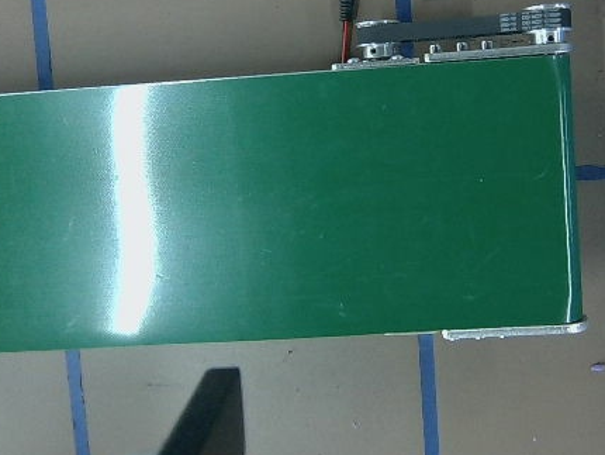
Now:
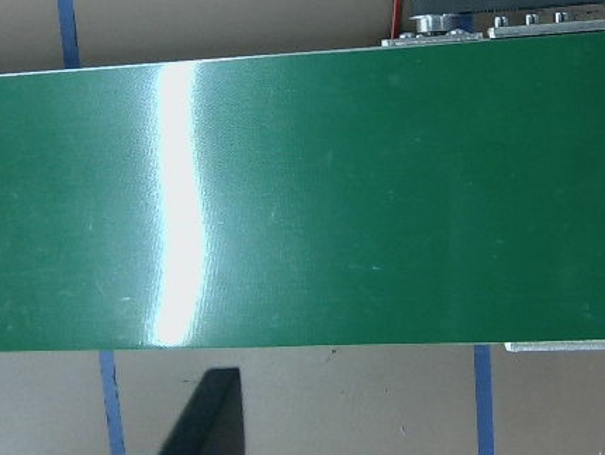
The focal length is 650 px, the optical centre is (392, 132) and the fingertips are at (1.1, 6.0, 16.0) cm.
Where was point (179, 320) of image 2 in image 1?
[136, 318]
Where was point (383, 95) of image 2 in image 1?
[331, 112]
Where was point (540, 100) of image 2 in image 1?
[469, 116]
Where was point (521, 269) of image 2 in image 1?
[456, 264]
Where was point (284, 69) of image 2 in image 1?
[240, 90]
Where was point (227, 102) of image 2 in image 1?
[185, 120]
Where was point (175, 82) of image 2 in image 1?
[137, 102]
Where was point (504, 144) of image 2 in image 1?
[438, 154]
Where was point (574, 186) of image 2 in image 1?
[500, 191]
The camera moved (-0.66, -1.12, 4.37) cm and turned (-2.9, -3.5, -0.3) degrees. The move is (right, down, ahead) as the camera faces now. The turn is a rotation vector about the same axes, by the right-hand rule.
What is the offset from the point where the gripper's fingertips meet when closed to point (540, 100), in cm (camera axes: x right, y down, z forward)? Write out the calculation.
Match in image 1: (469, 116)
Lens distortion: small
Without the rotation = (469, 116) rotated by (2.9, 3.5, 0.3) degrees = (510, 83)
Disparity in x = 510 - 540 = -30 px
Pixels from centre = 510 - 392 = 118 px
Depth = (focal length · move right - pixels from centre · move ahead) / disparity = (650 · (-0.66) - 118 · 4.37) / (-30) = (-429 - 515.66) / (-30) = -944.66 / (-30) = 31.5 cm
Right of the camera = (x - centre x) · depth / focal length = (540 - 392) · 31.5 / 650 = 7.2 cm
Down from the camera = (y - centre y) · depth / focal length = (100 - 132) · 31.5 / 650 = -1.6 cm
From the fingertips = (right, down, depth) - fingertips = (7.2, -1.6, 31.5) - (1.1, 6.0, 16.0) = (6.1, -7.6, 15.5) cm
Is that point where the fingertips would close? no
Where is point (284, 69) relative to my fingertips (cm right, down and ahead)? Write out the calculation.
Match in image 1: (240, 90)
Lens distortion: small
Without the rotation = (240, 90) rotated by (2.9, 3.5, 0.3) degrees = (281, 57)
Disparity in y = 57 - 69 = -12 px
Pixels from centre = 57 - 132 = -75 px
Depth = (focal length · move down - pixels from centre · move ahead) / disparity = (650 · (-1.12) - (-75) · 4.37) / (-12) = (-728 - (-327.75)) / (-12) = -400.25 / (-12) = 33.4 cm
Right of the camera = (x - centre x) · depth / focal length = (284 - 392) · 33.4 / 650 = -5.5 cm
Down from the camera = (y - centre y) · depth / focal length = (69 - 132) · 33.4 / 650 = -3.2 cm
From the fingertips = (right, down, depth) - fingertips = (-5.5, -3.2, 33.4) - (1.1, 6.0, 16.0) = (-6.6, -9.2, 17.4) cm
Is that point where the fingertips would close? no
